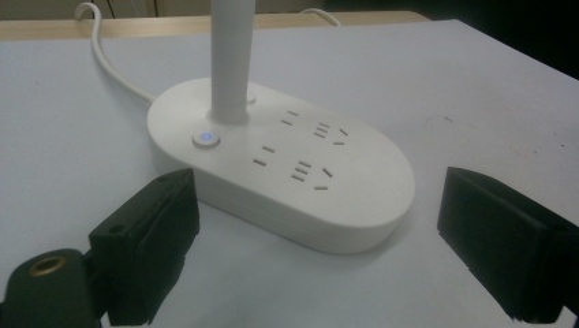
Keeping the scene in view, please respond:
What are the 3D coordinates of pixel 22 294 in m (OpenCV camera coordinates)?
(-0.047, 0.023, 0.051)

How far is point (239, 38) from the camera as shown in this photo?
0.504 feet

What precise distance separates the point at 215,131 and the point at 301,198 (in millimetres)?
70

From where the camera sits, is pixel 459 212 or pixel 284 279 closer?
pixel 459 212

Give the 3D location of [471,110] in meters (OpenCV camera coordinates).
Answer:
(0.202, -0.060, 0.327)

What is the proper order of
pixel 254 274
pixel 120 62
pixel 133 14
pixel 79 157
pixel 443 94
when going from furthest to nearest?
pixel 133 14 → pixel 443 94 → pixel 120 62 → pixel 79 157 → pixel 254 274

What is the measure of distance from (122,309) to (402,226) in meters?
0.175

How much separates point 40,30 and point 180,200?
377 mm

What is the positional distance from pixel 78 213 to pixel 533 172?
353 millimetres

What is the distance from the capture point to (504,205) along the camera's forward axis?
0.071 m

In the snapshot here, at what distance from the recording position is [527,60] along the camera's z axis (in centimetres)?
47.6

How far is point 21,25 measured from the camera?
32.1cm

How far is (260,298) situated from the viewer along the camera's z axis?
149 millimetres

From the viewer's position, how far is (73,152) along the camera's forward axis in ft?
0.630

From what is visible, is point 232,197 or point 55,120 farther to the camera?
point 55,120

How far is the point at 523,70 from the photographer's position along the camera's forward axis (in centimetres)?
44.4

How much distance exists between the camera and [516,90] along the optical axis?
1.268 feet

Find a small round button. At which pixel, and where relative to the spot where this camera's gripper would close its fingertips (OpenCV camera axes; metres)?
[206,141], offset (-0.058, -0.021, 0.061)

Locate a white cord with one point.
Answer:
(107, 66)
